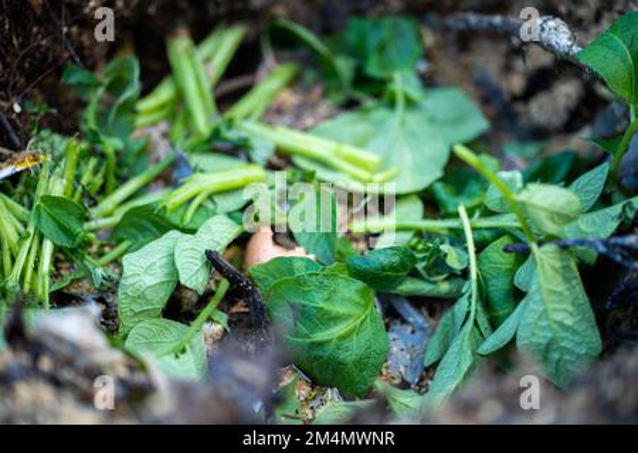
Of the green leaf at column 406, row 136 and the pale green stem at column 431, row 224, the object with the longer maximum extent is the green leaf.
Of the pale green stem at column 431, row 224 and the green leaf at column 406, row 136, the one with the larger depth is the green leaf.
